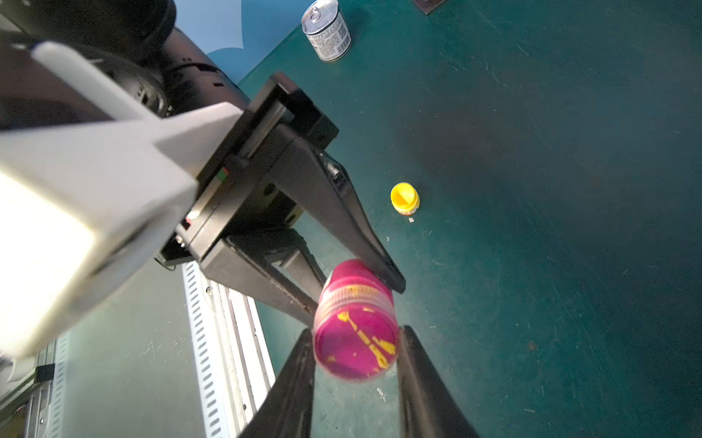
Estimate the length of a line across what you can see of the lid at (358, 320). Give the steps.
True size ≈ 3.0 cm
Edges: (314, 320), (396, 320)
Size in pixels = 396 - 314 = 82 px
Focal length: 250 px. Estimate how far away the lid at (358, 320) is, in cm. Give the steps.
Distance from the camera = focal length * true size / size in pixels = 250 * 3.0 / 82 = 9.1 cm
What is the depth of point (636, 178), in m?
0.248
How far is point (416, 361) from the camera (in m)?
0.076
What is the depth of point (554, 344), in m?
0.236
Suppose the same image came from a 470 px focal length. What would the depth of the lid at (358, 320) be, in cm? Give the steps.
Distance from the camera = focal length * true size / size in pixels = 470 * 3.0 / 82 = 17.2 cm
